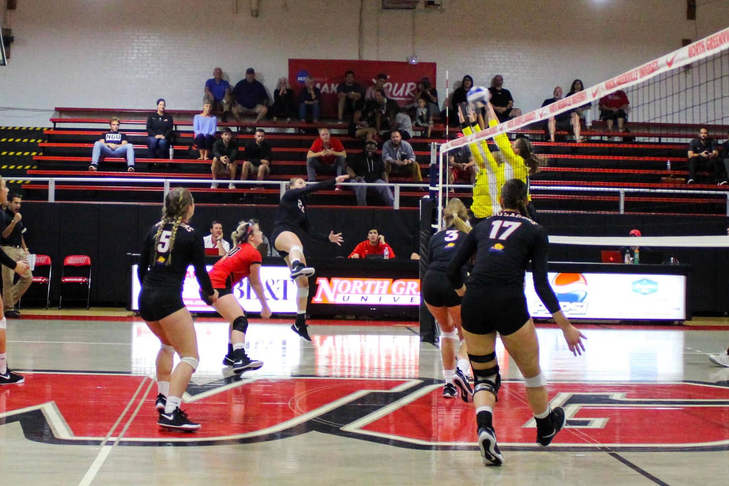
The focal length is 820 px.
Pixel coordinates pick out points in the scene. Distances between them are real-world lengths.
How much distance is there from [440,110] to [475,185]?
13024 mm

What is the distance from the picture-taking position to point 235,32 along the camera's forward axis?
21968 millimetres

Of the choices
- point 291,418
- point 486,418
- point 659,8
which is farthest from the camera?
point 659,8

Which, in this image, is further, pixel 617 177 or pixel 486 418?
pixel 617 177

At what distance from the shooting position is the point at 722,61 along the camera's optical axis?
71.8ft

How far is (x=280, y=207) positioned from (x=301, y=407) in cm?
376

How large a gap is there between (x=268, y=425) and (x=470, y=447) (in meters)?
1.50

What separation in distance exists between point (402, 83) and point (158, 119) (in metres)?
6.93

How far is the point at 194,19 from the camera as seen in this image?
21.8 metres

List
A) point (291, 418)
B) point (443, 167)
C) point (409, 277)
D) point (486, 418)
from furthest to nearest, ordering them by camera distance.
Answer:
point (409, 277), point (443, 167), point (291, 418), point (486, 418)

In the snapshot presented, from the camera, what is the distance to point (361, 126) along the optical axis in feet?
65.1

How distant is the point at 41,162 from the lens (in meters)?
18.8

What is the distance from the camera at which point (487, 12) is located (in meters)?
22.5

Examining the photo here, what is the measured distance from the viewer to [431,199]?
35.8ft

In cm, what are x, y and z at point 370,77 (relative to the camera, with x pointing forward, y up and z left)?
(2205, 449, -16)

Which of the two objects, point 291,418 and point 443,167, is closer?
point 291,418

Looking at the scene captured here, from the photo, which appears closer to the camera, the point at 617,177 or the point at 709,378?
the point at 709,378

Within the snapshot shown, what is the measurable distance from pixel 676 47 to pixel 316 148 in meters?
11.5

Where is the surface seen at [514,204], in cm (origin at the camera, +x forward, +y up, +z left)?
(537, 25, -99)

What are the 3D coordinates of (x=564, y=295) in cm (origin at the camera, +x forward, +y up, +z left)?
(1406, -89, -342)

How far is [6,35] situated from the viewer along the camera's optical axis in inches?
833

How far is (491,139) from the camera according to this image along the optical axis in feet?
31.9

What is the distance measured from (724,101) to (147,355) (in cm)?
1840
